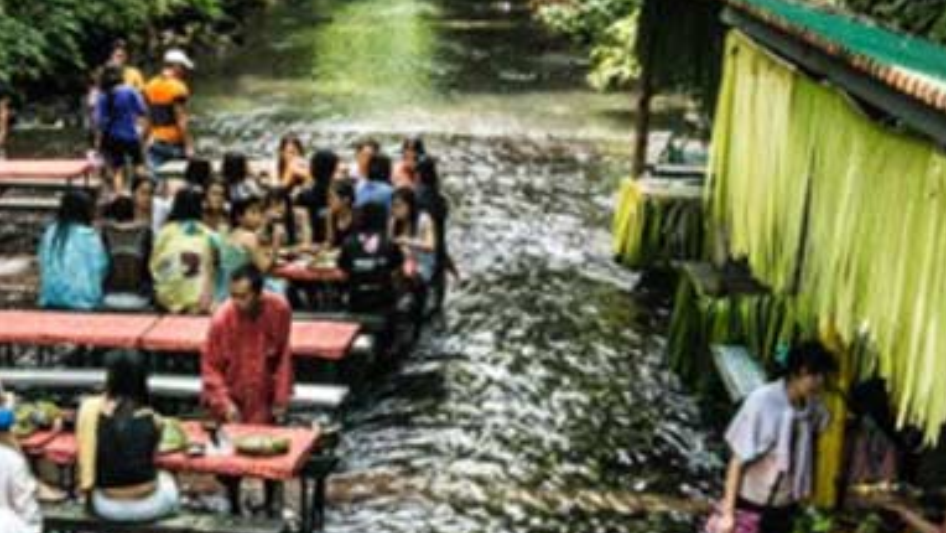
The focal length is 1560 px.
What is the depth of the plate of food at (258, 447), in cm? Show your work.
Edges: (233, 444), (289, 447)
Real span: about 33.3 cm
Span in pixels = sqrt((289 - 233)^2 + (447 - 444)^2) = 56 px
Depth = focal length * real span / span in pixels = 1560 * 33.3 / 56 = 927.6 cm
